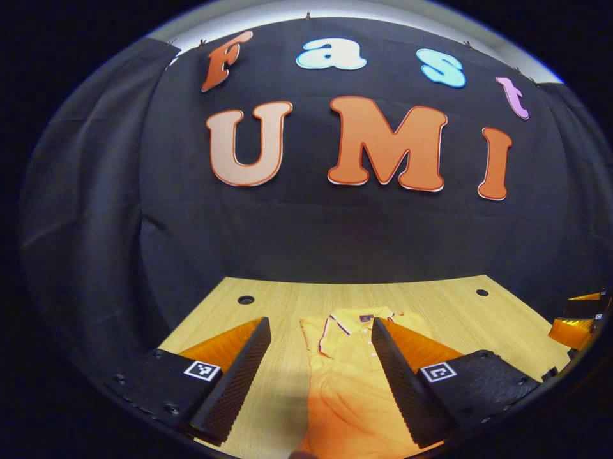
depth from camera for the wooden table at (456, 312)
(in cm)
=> The range from the camera to the wooden table at (456, 312) is 44.6 cm.
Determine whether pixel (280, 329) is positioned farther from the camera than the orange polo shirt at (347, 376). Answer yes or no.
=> Yes
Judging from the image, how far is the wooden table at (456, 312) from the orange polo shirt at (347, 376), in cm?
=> In the real scene, the wooden table at (456, 312) and the orange polo shirt at (347, 376) are separated by 40.6 cm, point to point.
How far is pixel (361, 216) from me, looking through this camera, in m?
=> The distance between the lens and pixel (361, 216) is 0.638 m.
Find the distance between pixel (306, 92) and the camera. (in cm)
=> The range from the camera to pixel (306, 92) is 54.3 cm.
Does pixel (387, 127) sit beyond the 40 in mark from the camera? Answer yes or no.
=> No
